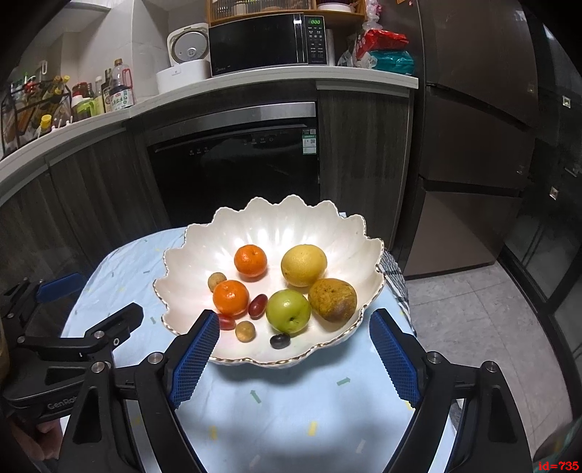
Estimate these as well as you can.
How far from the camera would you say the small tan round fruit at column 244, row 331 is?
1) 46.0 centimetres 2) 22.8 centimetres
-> 2
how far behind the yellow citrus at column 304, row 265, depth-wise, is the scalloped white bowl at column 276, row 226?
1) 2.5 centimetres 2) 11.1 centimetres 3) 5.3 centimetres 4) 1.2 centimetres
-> 2
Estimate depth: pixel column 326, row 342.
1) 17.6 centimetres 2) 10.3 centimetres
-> 1
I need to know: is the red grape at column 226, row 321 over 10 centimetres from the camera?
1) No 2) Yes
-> 2
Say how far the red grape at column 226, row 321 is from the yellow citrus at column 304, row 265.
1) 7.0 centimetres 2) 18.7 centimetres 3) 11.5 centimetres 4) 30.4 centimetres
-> 3
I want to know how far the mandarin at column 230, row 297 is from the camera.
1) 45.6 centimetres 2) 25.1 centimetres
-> 2
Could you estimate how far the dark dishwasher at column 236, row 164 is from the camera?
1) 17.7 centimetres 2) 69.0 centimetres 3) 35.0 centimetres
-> 2
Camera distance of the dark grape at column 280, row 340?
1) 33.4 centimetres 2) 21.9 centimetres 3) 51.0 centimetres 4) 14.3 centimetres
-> 2
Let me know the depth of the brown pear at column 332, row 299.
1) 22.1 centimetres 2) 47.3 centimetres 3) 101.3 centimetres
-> 1
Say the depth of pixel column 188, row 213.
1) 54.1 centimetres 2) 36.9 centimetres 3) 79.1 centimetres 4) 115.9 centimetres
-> 3
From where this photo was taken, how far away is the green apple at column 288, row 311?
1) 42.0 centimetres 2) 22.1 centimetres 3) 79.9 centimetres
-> 2
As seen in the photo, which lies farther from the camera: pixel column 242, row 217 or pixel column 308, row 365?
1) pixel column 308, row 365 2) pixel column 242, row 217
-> 2
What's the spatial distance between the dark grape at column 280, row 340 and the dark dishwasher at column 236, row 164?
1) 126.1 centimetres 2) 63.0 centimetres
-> 2
